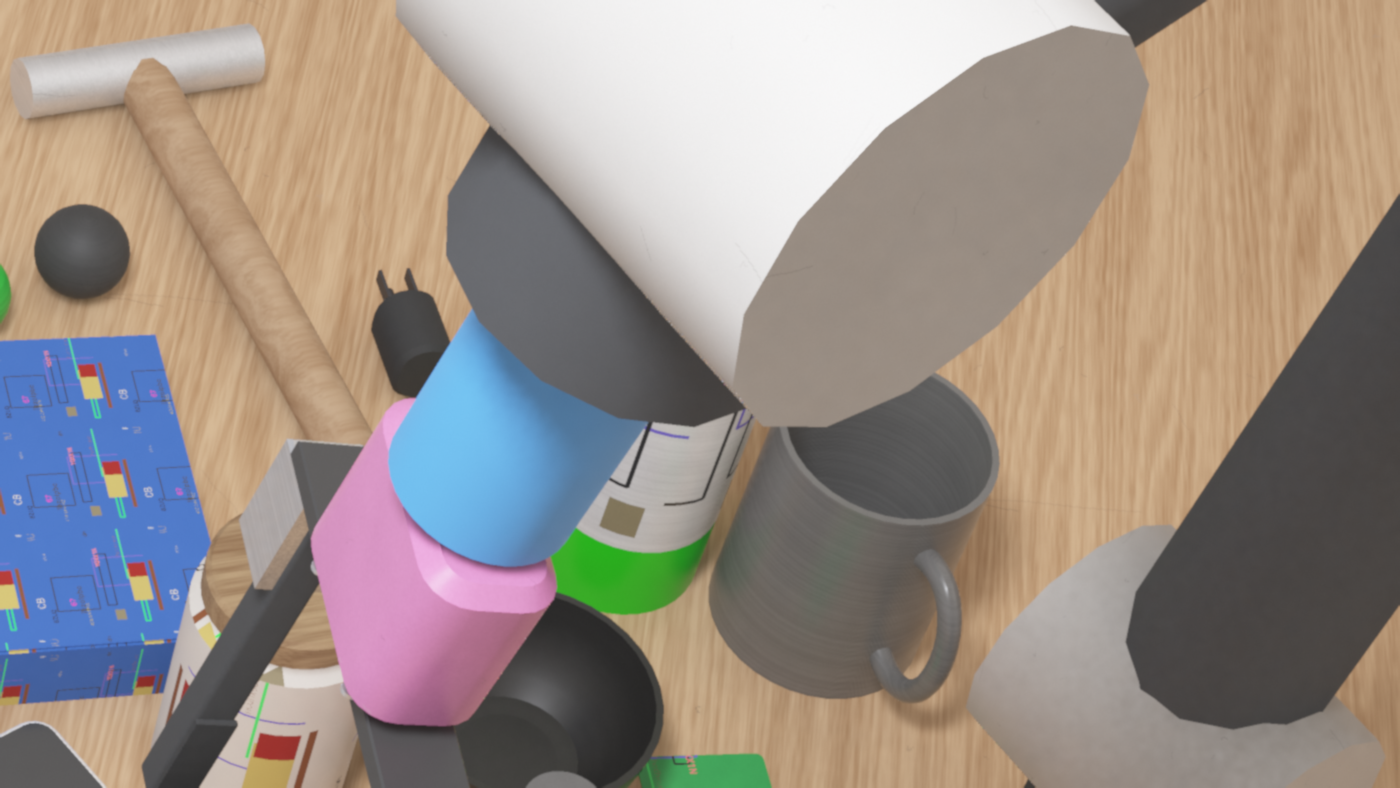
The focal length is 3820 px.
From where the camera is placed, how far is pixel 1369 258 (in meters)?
1.229

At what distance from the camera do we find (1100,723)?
1320 mm

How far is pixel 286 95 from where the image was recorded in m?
1.722

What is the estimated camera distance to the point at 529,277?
75.2 centimetres

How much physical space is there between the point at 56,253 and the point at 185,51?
0.148m

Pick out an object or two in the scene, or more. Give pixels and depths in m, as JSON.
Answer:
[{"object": "hammer", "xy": [204, 192], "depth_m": 1.633}, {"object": "mug", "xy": [848, 565], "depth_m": 1.502}]

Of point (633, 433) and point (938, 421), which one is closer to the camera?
point (633, 433)

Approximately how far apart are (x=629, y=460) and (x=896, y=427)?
0.130m

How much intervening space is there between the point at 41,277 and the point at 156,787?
668mm

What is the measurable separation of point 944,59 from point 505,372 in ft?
0.482

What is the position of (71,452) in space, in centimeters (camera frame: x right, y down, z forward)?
(-24.7, 2.3, 150.3)

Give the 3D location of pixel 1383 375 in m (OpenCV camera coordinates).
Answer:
(0.219, -0.006, 1.221)

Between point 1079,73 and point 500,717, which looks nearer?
point 1079,73

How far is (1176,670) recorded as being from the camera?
1.304m

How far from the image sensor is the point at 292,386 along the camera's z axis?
1.576 meters

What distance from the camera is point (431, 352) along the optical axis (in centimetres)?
159.4

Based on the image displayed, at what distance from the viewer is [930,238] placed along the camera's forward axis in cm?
72.0

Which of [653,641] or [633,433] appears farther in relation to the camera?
[653,641]
